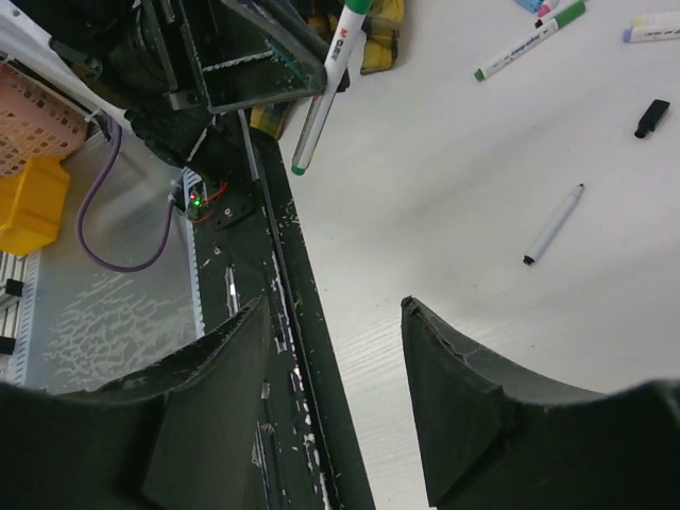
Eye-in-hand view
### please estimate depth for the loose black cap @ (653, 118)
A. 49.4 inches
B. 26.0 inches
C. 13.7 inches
C

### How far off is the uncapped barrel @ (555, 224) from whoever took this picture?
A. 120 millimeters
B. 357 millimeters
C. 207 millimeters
B

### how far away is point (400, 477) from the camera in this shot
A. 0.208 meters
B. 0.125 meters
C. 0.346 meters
C

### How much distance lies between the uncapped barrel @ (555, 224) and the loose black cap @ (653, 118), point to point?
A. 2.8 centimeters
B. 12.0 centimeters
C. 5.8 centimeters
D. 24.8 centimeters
B

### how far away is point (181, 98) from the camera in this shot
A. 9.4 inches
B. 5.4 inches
A

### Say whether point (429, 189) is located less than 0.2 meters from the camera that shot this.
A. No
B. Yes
A

